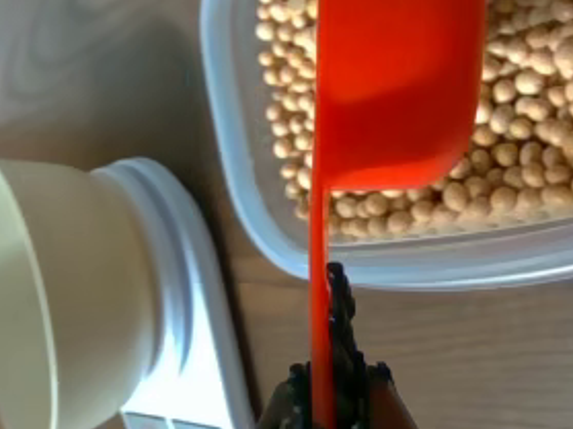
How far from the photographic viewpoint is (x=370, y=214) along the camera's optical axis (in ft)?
0.646

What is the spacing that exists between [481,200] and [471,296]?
0.267 feet

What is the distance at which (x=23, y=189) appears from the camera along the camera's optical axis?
330 mm

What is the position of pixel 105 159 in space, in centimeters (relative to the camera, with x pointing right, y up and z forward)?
(-13.1, 4.1, 49.2)

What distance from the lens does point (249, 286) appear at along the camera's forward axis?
361 mm

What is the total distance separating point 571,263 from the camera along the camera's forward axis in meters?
0.135

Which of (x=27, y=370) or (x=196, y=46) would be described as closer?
(x=196, y=46)

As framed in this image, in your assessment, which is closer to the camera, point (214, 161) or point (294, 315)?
point (294, 315)

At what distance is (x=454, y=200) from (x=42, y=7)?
0.481 metres

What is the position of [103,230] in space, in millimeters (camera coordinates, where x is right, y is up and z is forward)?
(-92, -8, 343)

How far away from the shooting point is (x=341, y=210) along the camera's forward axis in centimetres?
20.5

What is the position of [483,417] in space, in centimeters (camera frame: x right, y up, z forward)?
(7.3, -7.5, 24.6)

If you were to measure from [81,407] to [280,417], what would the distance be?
271 millimetres

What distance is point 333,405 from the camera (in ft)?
0.272

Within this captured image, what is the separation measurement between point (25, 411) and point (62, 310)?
0.133 metres

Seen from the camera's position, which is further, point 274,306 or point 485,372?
point 274,306

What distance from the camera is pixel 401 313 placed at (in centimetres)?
27.2

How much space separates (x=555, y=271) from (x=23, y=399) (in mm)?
367

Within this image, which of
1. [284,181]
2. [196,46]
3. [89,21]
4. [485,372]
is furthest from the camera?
[89,21]

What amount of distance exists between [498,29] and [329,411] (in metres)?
0.112

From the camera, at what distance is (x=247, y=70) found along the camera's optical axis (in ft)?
0.730

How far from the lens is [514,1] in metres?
0.153

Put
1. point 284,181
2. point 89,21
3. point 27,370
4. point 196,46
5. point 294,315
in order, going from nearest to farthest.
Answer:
point 284,181 → point 294,315 → point 196,46 → point 27,370 → point 89,21
